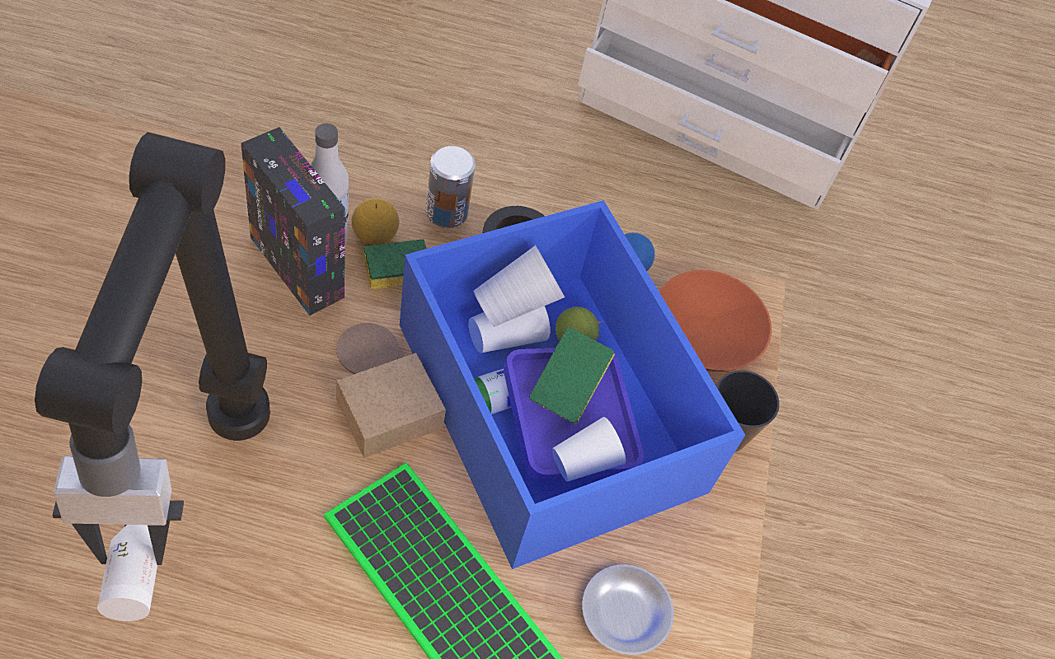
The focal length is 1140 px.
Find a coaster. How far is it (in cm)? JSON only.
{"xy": [366, 347], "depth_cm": 162.5}
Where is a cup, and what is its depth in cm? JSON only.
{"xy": [589, 451], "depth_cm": 143.8}
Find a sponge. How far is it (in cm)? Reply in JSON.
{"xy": [388, 262], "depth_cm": 167.8}
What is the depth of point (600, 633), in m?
1.43
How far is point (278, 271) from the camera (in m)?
1.67
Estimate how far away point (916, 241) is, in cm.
278.7
